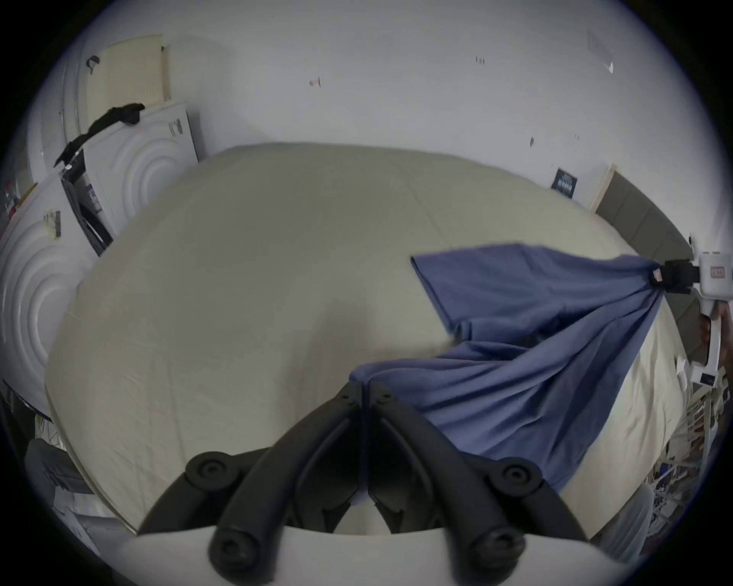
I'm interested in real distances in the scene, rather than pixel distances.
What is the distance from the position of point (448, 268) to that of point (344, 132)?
0.83m

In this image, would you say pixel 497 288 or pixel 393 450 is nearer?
pixel 393 450

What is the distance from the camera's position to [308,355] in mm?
190

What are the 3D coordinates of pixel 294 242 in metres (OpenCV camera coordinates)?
(-0.101, -0.072, 0.287)

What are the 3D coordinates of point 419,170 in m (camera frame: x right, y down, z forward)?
(0.145, -0.342, 0.525)

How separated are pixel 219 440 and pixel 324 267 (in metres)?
0.22

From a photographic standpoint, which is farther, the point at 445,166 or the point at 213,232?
the point at 445,166

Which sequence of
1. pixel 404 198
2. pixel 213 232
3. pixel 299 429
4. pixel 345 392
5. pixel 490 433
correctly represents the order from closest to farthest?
pixel 299 429 < pixel 345 392 < pixel 490 433 < pixel 213 232 < pixel 404 198

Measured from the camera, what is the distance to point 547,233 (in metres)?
0.38

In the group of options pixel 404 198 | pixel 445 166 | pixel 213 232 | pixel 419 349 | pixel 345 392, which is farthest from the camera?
pixel 445 166

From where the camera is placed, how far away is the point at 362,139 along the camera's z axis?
2.494ft

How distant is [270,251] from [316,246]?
0.209ft

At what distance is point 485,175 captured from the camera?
0.60 meters

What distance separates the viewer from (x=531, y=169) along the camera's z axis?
736mm

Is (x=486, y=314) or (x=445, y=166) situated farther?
(x=445, y=166)

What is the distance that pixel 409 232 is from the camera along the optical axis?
314mm

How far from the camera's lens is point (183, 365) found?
16.6 cm

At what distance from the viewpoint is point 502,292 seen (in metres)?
0.23

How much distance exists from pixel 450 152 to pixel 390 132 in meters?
0.27

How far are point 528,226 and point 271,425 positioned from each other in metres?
0.57

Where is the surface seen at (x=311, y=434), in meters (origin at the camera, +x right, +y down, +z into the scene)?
(-0.020, 0.049, 0.064)

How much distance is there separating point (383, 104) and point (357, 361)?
3.067ft

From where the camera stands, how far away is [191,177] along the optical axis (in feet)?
1.63
